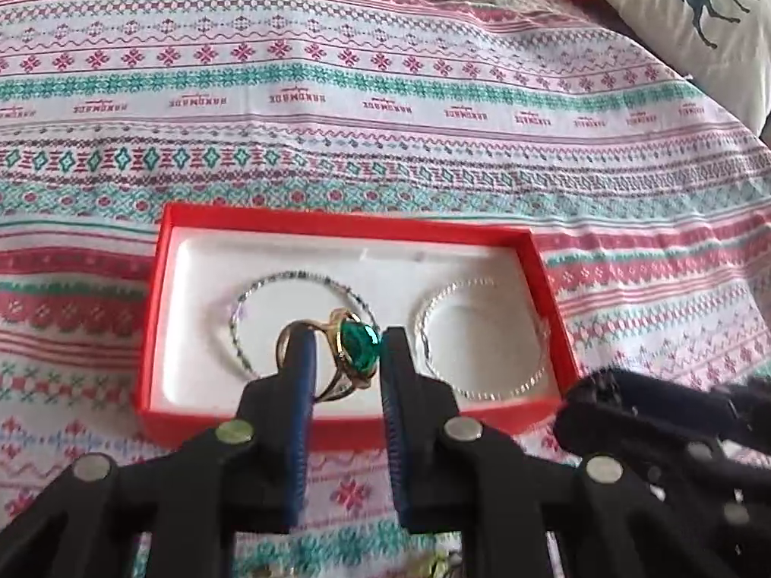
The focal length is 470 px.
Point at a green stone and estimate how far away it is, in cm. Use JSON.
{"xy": [358, 338], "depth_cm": 12.6}
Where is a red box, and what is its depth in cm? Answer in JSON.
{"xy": [164, 424], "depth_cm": 14.2}
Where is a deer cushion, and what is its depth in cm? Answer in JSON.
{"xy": [704, 16], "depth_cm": 54.4}
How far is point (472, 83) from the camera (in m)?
0.386
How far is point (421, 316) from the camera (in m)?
0.206
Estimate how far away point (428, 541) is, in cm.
16.8
